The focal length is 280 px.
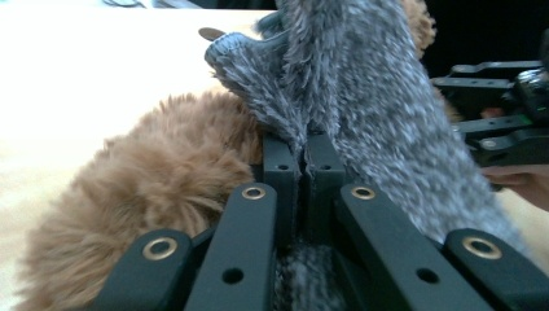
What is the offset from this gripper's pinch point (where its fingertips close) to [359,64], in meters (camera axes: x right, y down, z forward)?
(0.032, -0.035, 0.013)

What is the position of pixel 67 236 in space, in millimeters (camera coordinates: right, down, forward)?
(-65, 25, 88)

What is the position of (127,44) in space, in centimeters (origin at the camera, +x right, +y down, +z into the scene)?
(-16.7, -12.6, 31.8)

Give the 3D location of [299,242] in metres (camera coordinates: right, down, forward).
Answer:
(0.008, 0.028, 0.091)

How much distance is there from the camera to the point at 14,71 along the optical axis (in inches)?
9.20

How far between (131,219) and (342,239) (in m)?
0.067

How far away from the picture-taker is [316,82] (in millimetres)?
104

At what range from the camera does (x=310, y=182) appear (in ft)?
0.283

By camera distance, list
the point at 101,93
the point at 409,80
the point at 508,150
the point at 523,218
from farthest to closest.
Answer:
1. the point at 523,218
2. the point at 101,93
3. the point at 508,150
4. the point at 409,80

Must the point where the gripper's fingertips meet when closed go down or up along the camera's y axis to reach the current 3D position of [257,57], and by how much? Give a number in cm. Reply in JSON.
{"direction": "up", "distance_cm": 3.2}

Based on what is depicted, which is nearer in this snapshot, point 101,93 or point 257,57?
point 257,57

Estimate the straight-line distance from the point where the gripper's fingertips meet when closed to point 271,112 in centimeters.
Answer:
1.4

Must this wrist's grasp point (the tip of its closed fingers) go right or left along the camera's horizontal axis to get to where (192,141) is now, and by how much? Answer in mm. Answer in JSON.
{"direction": "left", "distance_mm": 35}

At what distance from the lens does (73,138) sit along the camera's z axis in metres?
0.207

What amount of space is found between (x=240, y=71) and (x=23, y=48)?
27.8cm

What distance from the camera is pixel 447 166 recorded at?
111 mm

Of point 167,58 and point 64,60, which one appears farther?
point 167,58

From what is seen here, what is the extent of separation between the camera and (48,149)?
0.635 ft

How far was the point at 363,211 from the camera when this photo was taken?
6.8 cm

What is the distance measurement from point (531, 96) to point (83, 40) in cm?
39.8

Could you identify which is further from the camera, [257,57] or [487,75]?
[487,75]

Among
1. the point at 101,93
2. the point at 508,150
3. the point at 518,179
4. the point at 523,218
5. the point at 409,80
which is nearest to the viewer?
the point at 409,80

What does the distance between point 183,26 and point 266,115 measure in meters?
0.363

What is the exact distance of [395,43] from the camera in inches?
4.75

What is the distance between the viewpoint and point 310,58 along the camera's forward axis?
0.335ft

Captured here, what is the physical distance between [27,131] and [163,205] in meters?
0.178

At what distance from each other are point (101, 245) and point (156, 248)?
40mm
